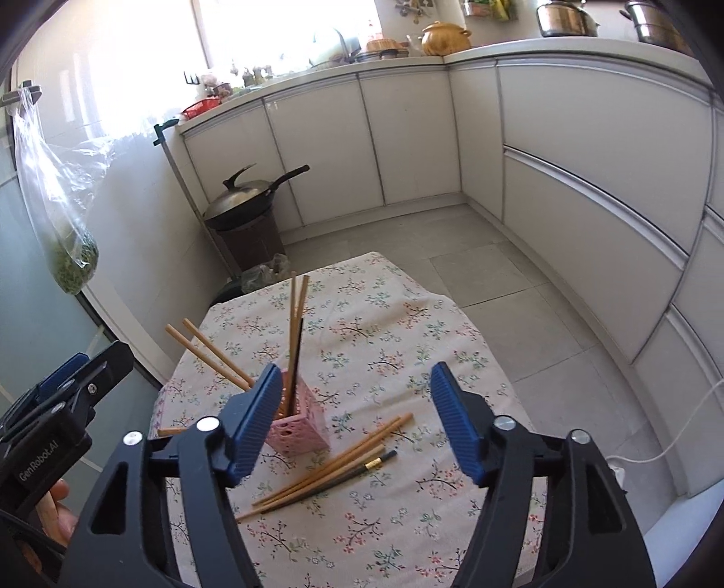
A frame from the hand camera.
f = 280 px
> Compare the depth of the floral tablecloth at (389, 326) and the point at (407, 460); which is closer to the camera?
I'd say the point at (407, 460).
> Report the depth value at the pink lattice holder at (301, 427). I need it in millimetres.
Around 294 millimetres.
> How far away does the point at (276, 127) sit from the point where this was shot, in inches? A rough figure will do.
The camera is 39 inches from the point at (276, 127).
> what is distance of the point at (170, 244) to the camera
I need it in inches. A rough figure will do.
The point at (170, 244) sits about 32 inches away.
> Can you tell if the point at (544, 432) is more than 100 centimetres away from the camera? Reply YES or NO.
NO
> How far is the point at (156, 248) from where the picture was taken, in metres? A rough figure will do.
Somewhere near 0.73 metres.
